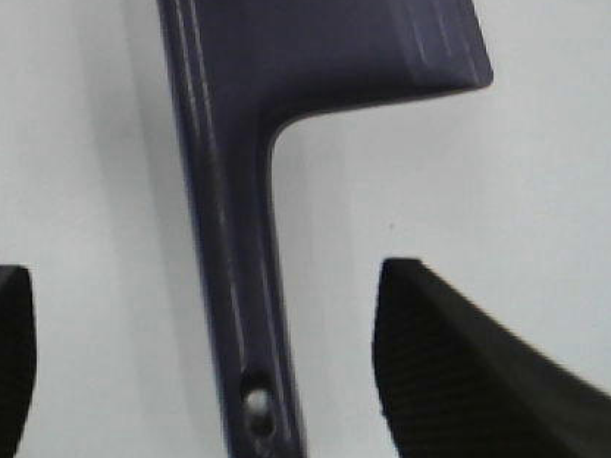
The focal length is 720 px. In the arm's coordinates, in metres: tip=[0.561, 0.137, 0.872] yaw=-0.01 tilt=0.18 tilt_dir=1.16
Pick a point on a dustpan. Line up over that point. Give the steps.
Dustpan: at (303, 8)
Going straight down, the gripper lands at: (164, 124)
Offset right in the image ≈ 0.052 m
Offset up in the image ≈ 0.045 m
Image right, in the arm's axes = (cos(yaw), sin(yaw)) = (cos(-0.01), sin(-0.01)) = (1.000, -0.010)
Image up, in the arm's axes = (-sin(yaw), cos(yaw)) = (0.010, 1.000)
Move = offset right × image right + offset up × image up = 0.052 × (1.000, -0.010) + 0.045 × (0.010, 1.000) = (0.052, 0.044) m
New position = tip + move = (0.561, 0.137) + (0.052, 0.044) = (0.613, 0.181) m
Distance to move = √(0.052² + 0.044²) = 0.068 m
Lined up before moving (within 0.02 m)? 0.068 ≥ 0.02, so no
